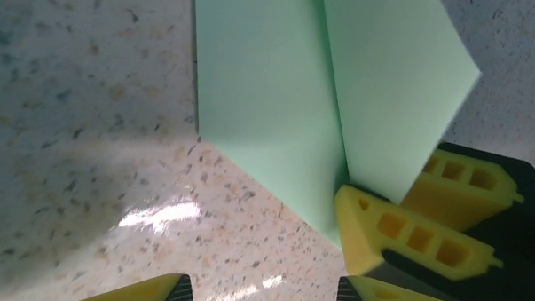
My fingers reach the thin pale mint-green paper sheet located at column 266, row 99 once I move 0.000 metres right, 0.038 metres up and 0.049 metres forward.
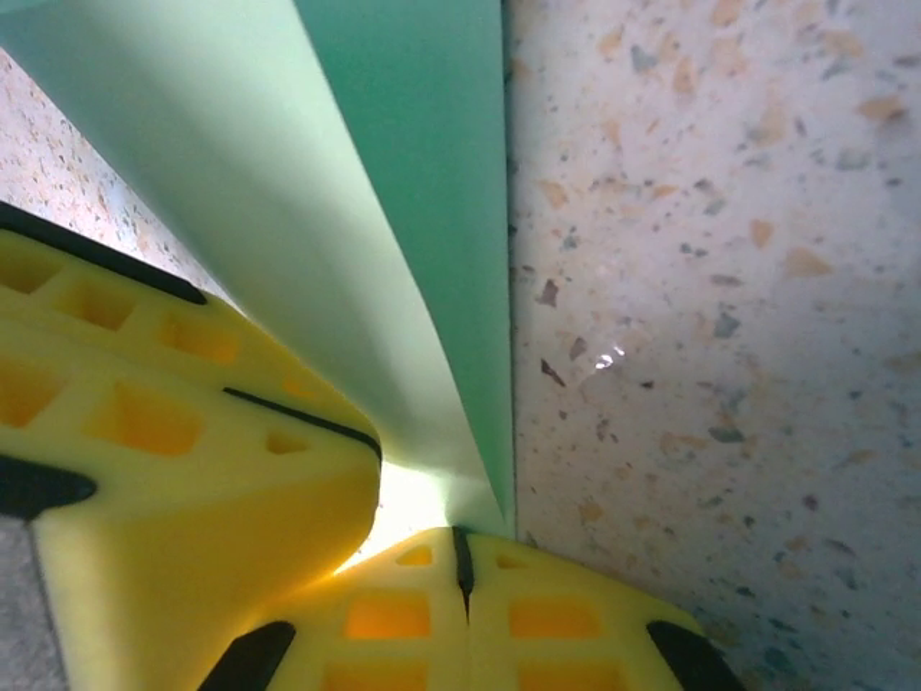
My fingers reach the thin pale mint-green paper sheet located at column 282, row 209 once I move 0.023 metres left, 0.057 metres up and 0.001 metres forward.
